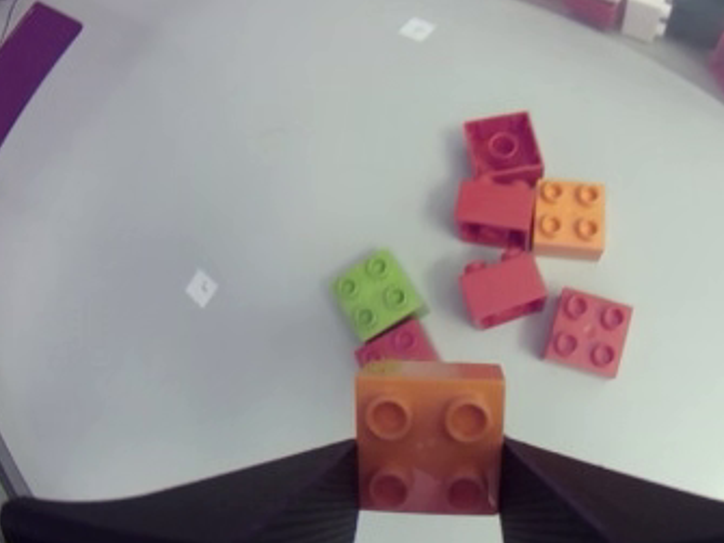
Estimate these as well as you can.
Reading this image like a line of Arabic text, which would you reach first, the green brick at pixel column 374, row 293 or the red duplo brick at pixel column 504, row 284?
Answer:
The red duplo brick.
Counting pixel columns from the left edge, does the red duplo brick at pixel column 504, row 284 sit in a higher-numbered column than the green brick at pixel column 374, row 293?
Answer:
Yes.
